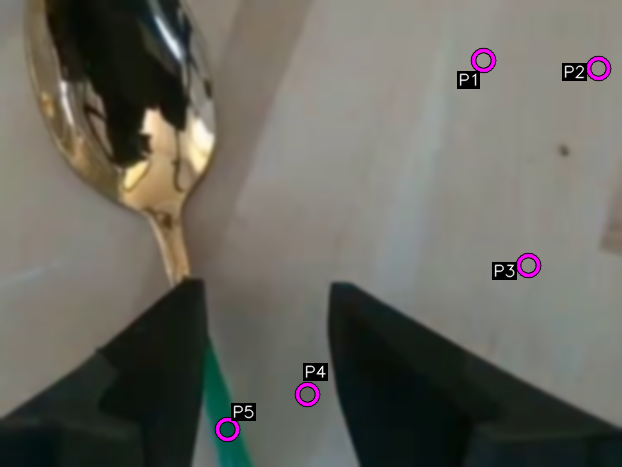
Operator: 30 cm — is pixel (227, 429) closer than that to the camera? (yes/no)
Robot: yes
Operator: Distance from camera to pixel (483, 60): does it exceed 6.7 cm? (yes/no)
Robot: yes
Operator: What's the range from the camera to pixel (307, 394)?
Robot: About 11.8 cm.
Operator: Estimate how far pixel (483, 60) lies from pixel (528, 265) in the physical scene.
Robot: Roughly 4.4 cm.
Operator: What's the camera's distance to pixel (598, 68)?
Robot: Roughly 13.0 cm.
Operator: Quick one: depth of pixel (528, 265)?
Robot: Depth: 12.6 cm.
